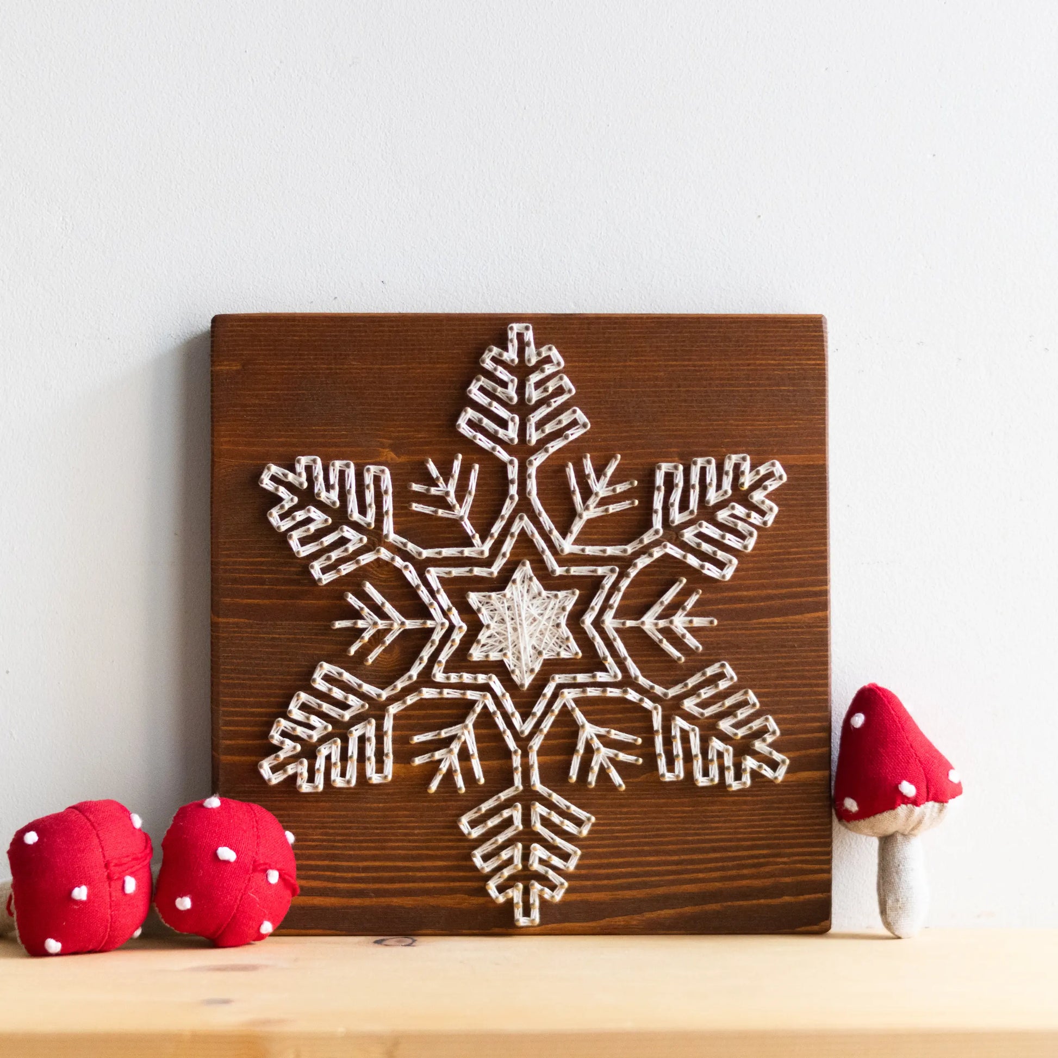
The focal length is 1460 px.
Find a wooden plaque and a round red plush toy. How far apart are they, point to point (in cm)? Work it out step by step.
Wooden plaque: at (526, 616), depth ≈ 61.1 cm
Round red plush toy: at (225, 872), depth ≈ 57.0 cm
Difference in the image plane ≈ 15.2 cm
Depth difference = 61.1 - 57.0 = 4.1 cm
Straight-line distance = √(difference in the image plane² + depth difference²) = √(15.2² + 4.1²) = 15.7 cm
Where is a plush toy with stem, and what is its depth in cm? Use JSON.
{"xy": [893, 798], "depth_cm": 58.9}
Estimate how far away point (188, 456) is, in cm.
62.7
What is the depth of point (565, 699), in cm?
61.1
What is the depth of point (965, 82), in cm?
63.7
